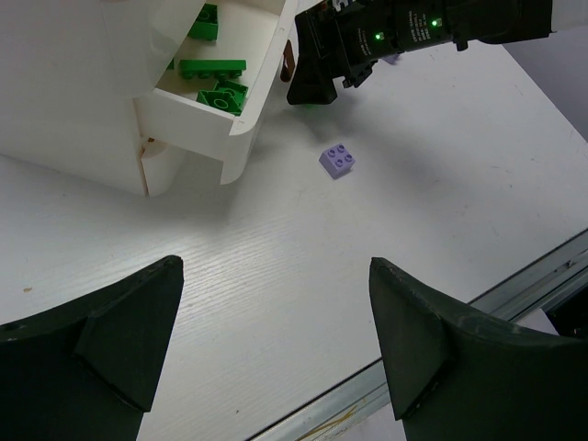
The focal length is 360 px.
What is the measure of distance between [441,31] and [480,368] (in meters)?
0.356

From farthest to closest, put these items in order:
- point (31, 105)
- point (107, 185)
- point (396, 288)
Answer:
point (107, 185), point (31, 105), point (396, 288)

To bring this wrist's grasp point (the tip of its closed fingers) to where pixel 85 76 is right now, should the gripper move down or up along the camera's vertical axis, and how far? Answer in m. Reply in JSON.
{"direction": "up", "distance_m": 0.119}

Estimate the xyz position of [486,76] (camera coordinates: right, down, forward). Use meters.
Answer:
(0.357, -0.264, 0.639)

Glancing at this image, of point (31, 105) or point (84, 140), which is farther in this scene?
point (84, 140)

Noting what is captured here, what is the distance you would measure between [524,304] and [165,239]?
0.445 m

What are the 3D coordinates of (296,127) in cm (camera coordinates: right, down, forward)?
(1.2, -13.1, 48.7)

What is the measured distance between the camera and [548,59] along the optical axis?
2.252ft

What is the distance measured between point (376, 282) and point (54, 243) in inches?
13.47

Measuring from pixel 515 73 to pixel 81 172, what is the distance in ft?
2.434

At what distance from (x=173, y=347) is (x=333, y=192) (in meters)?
0.256

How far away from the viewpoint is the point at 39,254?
347 mm

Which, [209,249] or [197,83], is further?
[209,249]

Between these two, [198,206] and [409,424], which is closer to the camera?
[409,424]

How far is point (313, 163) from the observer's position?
0.468 metres

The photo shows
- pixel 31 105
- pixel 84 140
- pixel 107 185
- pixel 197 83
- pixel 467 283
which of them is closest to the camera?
pixel 31 105

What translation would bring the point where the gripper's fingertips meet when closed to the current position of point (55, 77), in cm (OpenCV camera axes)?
(-15.9, -12.1, 10.4)

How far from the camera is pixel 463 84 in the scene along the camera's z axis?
61.3cm

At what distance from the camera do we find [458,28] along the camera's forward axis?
31.8cm

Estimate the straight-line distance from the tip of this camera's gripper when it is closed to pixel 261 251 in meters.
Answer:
0.253

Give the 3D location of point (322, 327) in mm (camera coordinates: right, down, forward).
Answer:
(37, 109, 381)

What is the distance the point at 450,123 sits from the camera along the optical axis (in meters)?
0.563

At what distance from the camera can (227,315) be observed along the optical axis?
36.4 centimetres

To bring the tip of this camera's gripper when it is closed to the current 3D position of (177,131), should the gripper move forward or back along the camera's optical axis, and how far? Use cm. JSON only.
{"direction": "forward", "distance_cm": 15.3}

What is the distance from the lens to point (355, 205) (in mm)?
456

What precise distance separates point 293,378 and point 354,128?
340mm

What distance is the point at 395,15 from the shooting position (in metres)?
0.352
